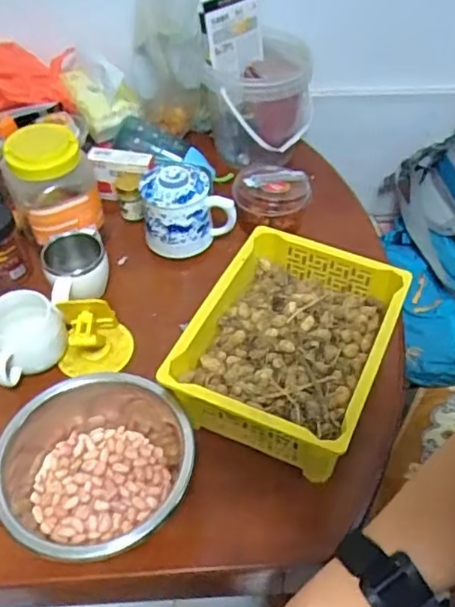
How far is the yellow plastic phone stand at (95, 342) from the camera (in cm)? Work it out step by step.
Opposite edges: (56, 304), (123, 369)
Actual size ≈ 11.8 cm
Size in the image = √((123 − 56)² + (369 − 304)²) = 93 px
Focal length ≈ 590 px
Distance = focal length × actual size ÷ size in the image = 590 × 11.8 ÷ 93 = 74.9 cm
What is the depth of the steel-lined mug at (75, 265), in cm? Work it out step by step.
Opposite edges: (75, 230), (75, 299)
Actual size ≈ 9.5 cm
Size in the image = 299 − 230 = 69 px
Distance = focal length × actual size ÷ size in the image = 590 × 9.5 ÷ 69 = 81.2 cm
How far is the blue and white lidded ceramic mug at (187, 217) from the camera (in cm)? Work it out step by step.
Opposite edges: (143, 211), (236, 211)
Actual size ≈ 13.9 cm
Size in the image = 236 − 143 = 93 px
Distance = focal length × actual size ÷ size in the image = 590 × 13.9 ÷ 93 = 88.2 cm
